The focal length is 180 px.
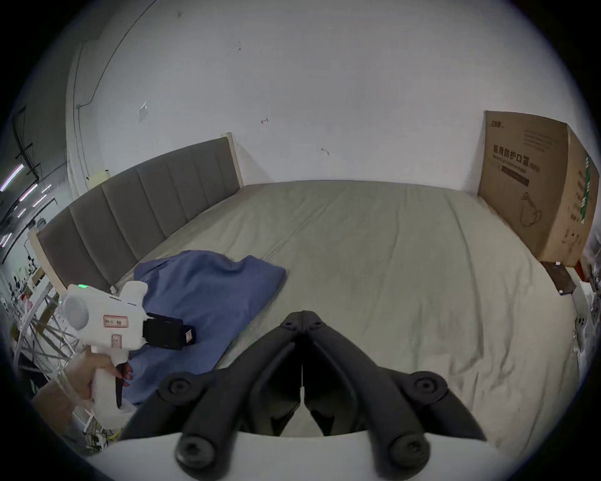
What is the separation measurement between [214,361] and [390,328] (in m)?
0.288

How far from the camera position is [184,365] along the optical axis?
209 mm

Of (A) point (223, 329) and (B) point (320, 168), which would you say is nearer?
(A) point (223, 329)

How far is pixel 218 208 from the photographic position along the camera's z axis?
821 millimetres

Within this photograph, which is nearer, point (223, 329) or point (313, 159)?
point (223, 329)

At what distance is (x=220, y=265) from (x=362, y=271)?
1.073 feet

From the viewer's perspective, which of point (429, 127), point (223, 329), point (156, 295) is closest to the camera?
point (223, 329)

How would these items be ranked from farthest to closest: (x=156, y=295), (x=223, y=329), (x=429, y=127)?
(x=429, y=127), (x=156, y=295), (x=223, y=329)

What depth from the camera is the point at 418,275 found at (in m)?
0.314

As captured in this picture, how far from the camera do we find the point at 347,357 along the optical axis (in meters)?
0.061

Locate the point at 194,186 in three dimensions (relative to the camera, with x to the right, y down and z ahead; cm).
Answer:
(-53.0, -27.5, 76.7)

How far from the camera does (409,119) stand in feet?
2.060

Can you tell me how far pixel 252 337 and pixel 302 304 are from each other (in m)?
0.105

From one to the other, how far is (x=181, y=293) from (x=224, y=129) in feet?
3.519

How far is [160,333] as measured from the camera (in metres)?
0.211

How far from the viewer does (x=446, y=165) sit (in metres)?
0.674

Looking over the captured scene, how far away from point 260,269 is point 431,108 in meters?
1.031

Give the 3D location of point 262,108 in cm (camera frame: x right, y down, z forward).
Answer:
(-21.9, -76.1, 82.2)

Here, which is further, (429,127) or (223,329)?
(429,127)

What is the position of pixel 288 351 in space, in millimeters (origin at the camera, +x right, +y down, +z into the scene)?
(-6, 51, 72)

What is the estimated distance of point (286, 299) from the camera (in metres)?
0.322

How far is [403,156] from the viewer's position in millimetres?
748

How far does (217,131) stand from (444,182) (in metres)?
1.441
